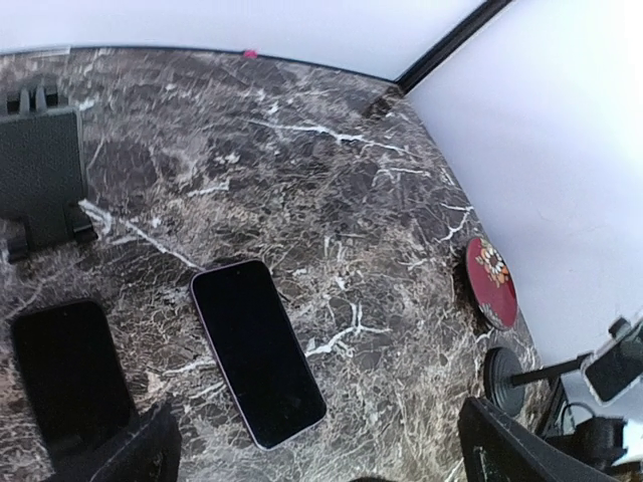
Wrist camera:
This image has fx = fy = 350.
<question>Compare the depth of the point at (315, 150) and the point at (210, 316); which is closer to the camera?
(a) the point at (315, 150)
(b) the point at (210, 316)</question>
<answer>b</answer>
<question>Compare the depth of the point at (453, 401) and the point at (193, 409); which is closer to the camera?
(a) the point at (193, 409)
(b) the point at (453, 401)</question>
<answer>a</answer>
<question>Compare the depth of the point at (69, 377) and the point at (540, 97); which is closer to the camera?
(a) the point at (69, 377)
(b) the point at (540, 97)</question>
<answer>a</answer>
